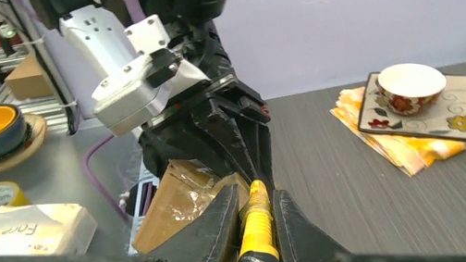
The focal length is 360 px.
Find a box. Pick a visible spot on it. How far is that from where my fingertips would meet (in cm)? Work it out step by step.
Where the fingertips would meet: at (255, 196), depth ≈ 14.9 cm
Box: at (27, 82), depth ≈ 93.4 cm
Ahead = object depth - fingertip depth = 93.4 - 14.9 = 78.5 cm
Right of the fingertips ≈ -60.9 cm
Down from the fingertips ≈ -19.9 cm
Total distance = sqrt(ahead^2 + right^2 + down^2) = sqrt(78.5^2 + (-60.9)^2 + (-19.9)^2) = 101.3 cm
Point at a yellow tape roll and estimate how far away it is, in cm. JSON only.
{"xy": [3, 193], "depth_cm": 62.3}
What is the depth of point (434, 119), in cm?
64.9
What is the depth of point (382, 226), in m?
0.517
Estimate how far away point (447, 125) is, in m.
0.632
